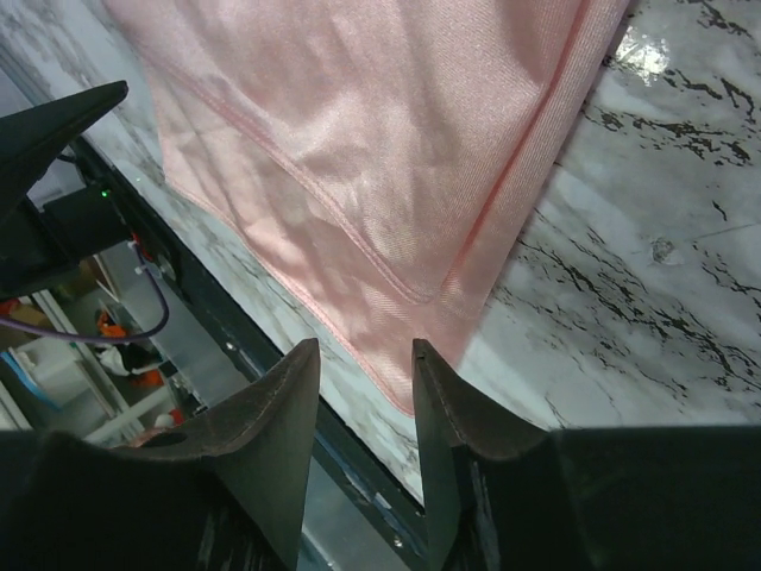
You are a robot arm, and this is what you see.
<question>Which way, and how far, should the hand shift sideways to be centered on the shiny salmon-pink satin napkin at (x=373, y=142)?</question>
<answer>right 0.3 cm</answer>
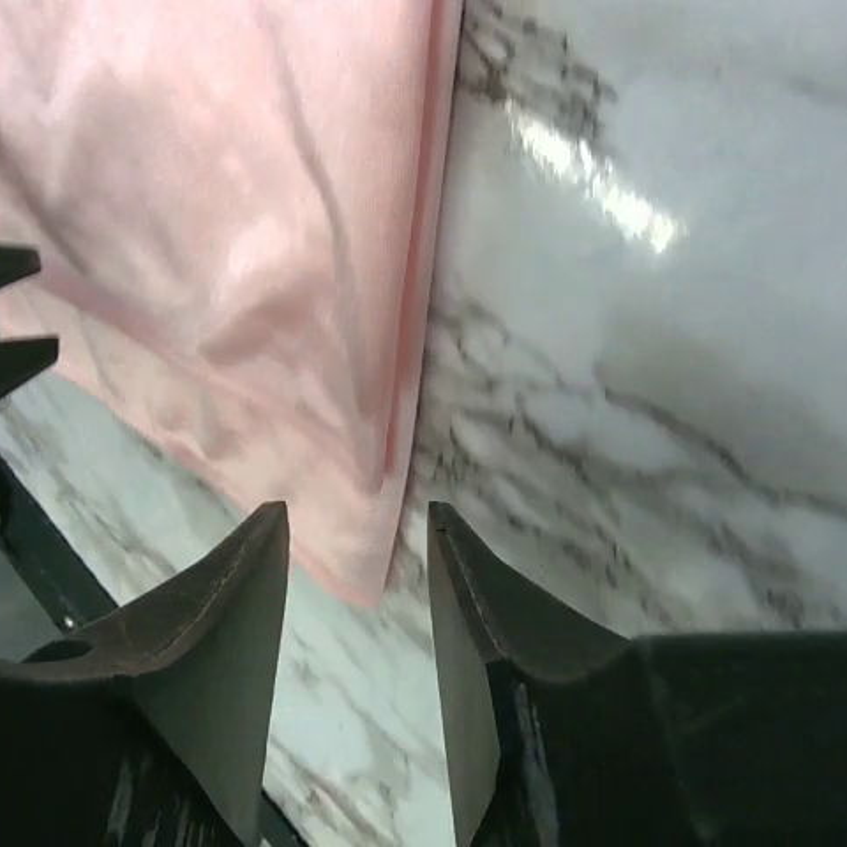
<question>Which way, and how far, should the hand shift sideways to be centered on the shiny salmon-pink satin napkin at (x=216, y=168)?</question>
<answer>left 3.9 cm</answer>
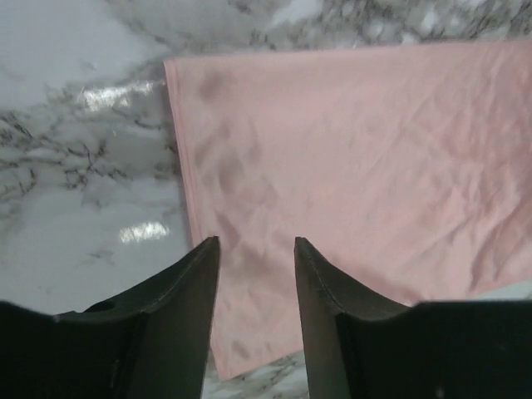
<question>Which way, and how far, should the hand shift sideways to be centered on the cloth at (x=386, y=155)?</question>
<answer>right 10.2 cm</answer>
